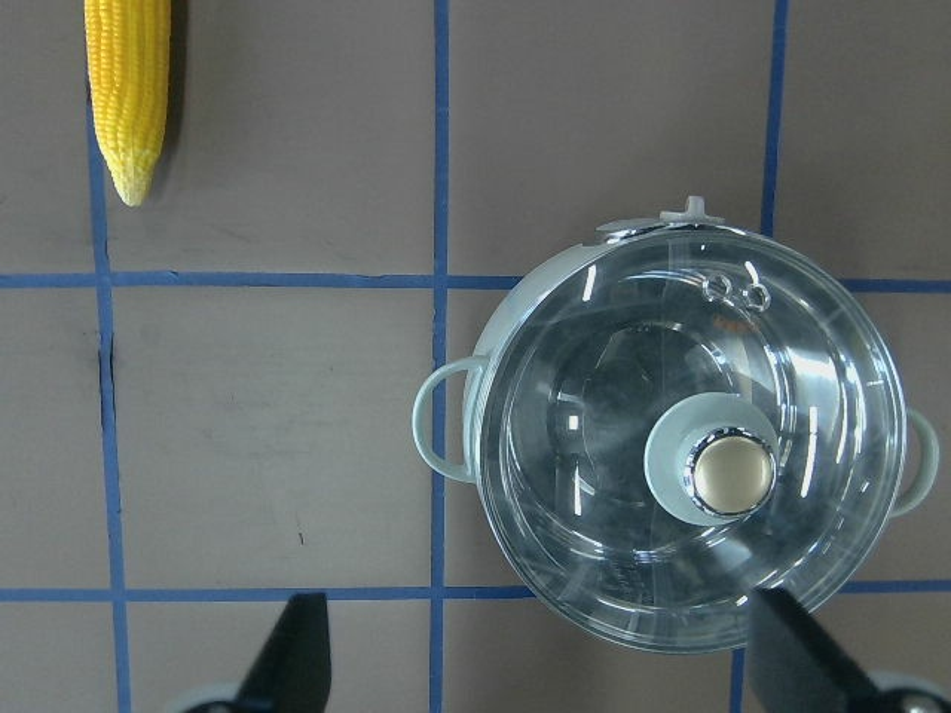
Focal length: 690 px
Operator: For a straight-on approach to the corn at (x=128, y=89), what lateral and vertical repositioning does the gripper need first?
A) right: 9 inches; up: 8 inches
B) left: 9 inches; down: 8 inches
C) left: 9 inches; up: 8 inches
D) right: 9 inches; down: 8 inches
Robot: C)
Operator: Along the approach direction, how far is the corn at (x=128, y=89) past the fingertips?
A) 41 inches
B) 12 inches
C) 76 inches
D) 22 inches
Robot: B)
